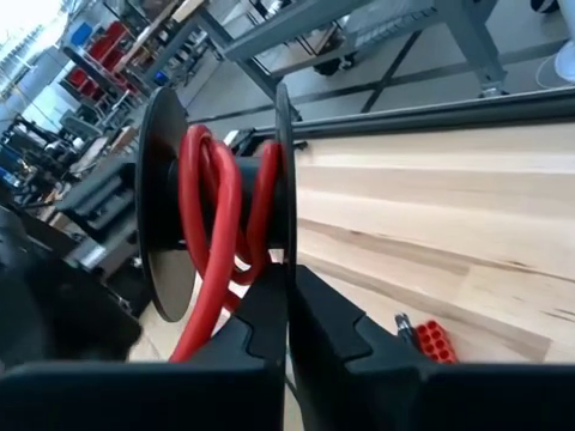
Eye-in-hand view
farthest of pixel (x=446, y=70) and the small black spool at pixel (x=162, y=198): pixel (x=446, y=70)
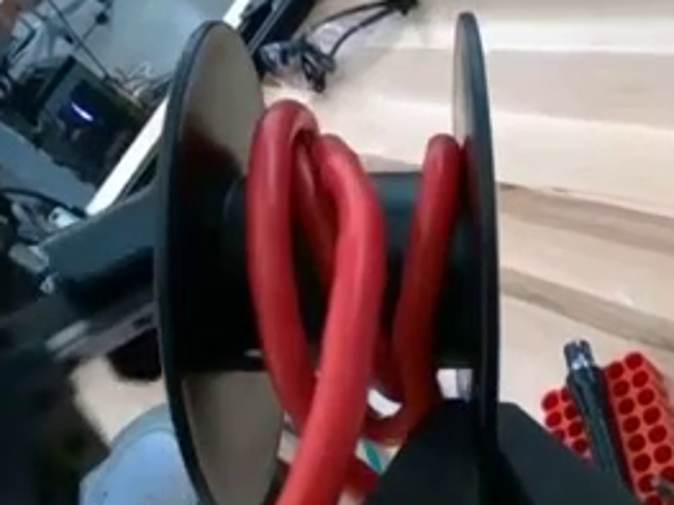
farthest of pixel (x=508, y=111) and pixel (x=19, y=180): pixel (x=19, y=180)
